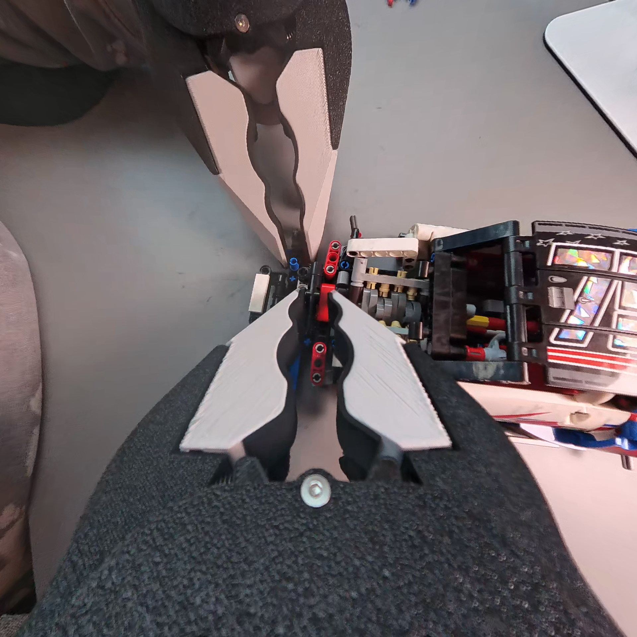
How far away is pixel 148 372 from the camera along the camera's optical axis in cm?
17.4

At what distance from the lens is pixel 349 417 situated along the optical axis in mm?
70

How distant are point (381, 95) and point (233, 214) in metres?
0.167

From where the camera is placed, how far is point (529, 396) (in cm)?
11.0

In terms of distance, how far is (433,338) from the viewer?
4.87 inches

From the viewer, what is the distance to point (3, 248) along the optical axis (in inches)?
7.21

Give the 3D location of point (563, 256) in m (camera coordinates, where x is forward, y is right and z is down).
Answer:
(0.111, 0.102, -0.026)

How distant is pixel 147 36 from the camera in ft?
0.384

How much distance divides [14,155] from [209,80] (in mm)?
224

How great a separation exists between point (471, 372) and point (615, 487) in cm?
13.3

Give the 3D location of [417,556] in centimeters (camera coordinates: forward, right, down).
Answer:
(4.3, 1.6, 3.9)

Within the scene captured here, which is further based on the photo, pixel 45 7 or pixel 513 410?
pixel 45 7

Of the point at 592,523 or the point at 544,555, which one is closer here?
the point at 544,555

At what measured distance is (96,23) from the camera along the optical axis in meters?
0.185

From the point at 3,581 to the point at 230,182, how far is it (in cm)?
25.4

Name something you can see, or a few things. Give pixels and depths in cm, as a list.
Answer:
- car [517, 293]: 11.0 cm

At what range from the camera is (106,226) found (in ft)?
0.665

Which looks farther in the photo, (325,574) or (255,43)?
(255,43)
